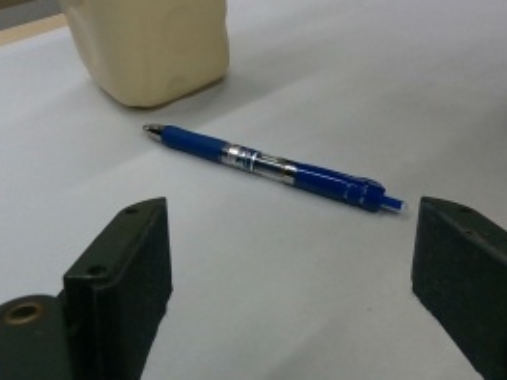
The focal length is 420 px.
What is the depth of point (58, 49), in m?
0.341
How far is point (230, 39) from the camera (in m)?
0.343
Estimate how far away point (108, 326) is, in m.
0.068
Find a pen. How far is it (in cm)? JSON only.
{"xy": [355, 191], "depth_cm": 19.8}
